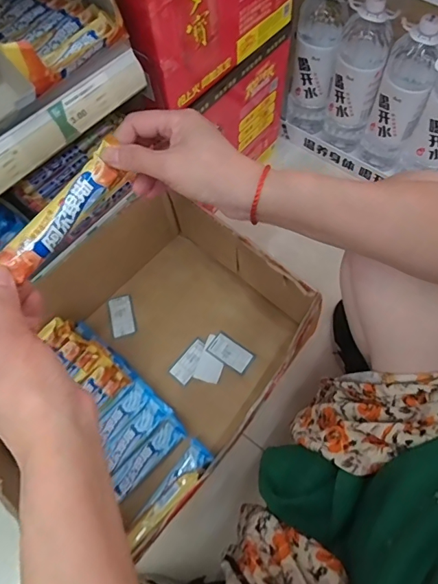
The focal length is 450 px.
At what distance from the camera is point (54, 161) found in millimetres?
574

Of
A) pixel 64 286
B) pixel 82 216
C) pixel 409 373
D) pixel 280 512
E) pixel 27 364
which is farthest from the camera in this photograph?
pixel 64 286

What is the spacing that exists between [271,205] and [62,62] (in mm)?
259

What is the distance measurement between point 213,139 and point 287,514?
36.1 centimetres

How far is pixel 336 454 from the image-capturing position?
1.466 ft

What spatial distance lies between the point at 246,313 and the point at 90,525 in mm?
437

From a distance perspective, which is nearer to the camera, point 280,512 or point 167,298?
point 280,512

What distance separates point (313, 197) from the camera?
0.309m

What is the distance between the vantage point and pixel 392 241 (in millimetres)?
319

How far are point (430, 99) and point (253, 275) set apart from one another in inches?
16.86

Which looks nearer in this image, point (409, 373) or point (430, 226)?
point (430, 226)

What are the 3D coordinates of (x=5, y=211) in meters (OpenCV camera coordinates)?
(-0.256, -0.103, 0.569)

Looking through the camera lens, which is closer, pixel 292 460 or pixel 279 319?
pixel 292 460

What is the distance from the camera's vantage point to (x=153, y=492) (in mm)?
595

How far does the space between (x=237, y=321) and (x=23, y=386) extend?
1.379 feet

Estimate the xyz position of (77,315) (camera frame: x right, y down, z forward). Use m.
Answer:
(-0.199, 0.027, 0.688)

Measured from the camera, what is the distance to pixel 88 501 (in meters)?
0.278

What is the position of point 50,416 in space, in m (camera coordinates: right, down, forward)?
(-0.094, 0.068, 0.285)

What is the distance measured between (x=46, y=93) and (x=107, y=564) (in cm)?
37.0

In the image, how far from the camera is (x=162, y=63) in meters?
0.482

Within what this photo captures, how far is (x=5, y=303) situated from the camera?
1.033ft

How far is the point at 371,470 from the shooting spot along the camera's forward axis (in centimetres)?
42.6

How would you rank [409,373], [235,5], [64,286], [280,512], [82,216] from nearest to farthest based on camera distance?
[82,216]
[409,373]
[280,512]
[235,5]
[64,286]
